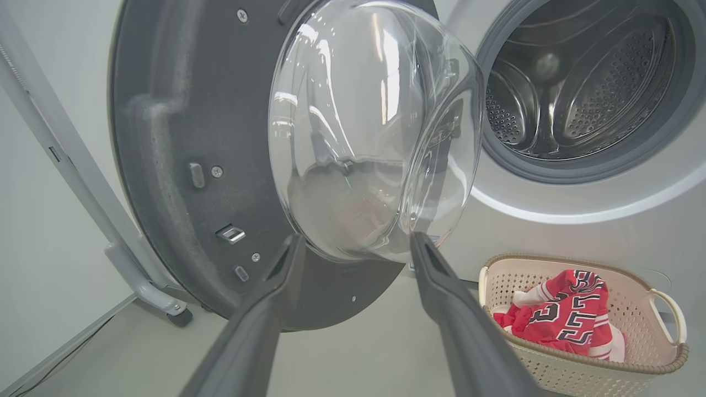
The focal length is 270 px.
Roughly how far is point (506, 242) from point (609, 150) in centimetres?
23.7

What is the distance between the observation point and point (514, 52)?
41.9cm

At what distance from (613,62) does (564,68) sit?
64 mm

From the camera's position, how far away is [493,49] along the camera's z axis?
0.420m

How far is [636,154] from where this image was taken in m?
0.413

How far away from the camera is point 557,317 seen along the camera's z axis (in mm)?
424

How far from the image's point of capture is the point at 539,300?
491 millimetres

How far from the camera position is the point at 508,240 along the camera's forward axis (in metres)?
0.559

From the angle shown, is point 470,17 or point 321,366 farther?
point 321,366

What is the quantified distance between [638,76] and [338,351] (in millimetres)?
685

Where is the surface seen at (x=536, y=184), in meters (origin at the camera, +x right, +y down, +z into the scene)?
(0.337, -0.052, 0.495)

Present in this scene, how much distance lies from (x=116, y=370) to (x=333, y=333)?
46.3cm

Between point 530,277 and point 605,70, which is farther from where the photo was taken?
point 530,277

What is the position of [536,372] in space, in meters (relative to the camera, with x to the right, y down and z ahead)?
(0.296, 0.261, 0.428)

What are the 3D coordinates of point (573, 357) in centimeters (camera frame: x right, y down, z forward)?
(31.4, 20.9, 37.5)

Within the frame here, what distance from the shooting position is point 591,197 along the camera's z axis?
465 millimetres

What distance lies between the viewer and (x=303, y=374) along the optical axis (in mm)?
502

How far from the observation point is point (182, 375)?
521 mm

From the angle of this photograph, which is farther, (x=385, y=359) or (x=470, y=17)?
(x=385, y=359)

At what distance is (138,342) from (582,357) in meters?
0.839

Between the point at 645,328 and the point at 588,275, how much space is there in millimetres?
139
